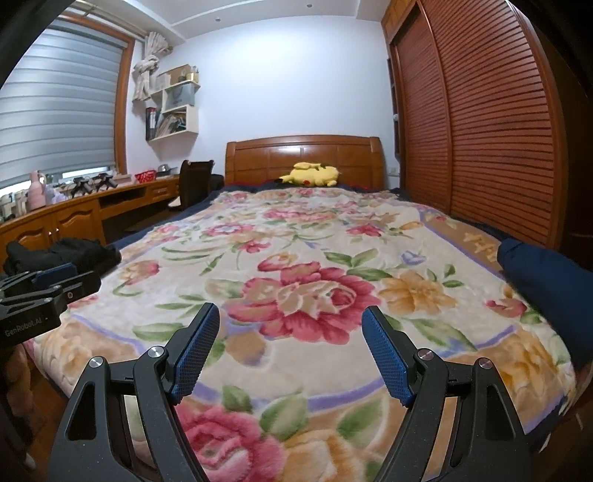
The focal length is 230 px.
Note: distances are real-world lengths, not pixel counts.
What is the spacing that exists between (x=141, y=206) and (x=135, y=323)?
62.08 inches

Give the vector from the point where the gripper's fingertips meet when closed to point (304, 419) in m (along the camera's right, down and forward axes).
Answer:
(0.013, 0.120, 0.034)

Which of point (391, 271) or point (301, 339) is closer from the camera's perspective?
point (301, 339)

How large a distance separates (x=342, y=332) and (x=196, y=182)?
1.549 metres

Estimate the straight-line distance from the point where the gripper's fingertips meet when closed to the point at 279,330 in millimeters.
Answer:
192

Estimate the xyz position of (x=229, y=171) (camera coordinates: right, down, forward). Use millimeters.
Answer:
(-562, -705, 2014)

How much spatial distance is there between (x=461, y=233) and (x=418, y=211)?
0.257 metres

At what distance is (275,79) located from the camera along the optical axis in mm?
1784

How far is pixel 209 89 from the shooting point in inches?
72.86

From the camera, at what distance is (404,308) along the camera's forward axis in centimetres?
33.0

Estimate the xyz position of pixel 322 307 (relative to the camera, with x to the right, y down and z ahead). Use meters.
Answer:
(0.054, 0.100, 0.363)

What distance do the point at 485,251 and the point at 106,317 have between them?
86.9 centimetres

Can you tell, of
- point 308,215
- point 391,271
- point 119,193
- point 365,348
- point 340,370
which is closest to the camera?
point 340,370

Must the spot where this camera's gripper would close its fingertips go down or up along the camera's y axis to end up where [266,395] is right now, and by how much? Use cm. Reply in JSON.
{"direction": "down", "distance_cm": 11.0}

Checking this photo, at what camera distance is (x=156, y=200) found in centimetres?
164.3

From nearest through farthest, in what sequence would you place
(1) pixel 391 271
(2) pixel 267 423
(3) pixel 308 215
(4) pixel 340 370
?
1. (2) pixel 267 423
2. (4) pixel 340 370
3. (1) pixel 391 271
4. (3) pixel 308 215

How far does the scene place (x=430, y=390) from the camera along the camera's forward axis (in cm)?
5.1

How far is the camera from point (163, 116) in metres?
1.794

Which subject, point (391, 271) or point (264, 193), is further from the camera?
point (264, 193)

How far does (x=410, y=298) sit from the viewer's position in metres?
0.357

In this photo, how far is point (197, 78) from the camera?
1.776 meters

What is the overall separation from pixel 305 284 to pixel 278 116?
6.429ft

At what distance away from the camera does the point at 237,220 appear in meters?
1.034

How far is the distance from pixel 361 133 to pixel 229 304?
6.679ft

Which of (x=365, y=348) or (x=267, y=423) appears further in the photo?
(x=365, y=348)

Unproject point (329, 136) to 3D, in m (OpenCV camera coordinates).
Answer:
(0.359, -0.991, 1.878)

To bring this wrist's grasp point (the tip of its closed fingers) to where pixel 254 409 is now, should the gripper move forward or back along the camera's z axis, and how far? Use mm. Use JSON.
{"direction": "forward", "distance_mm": 44}
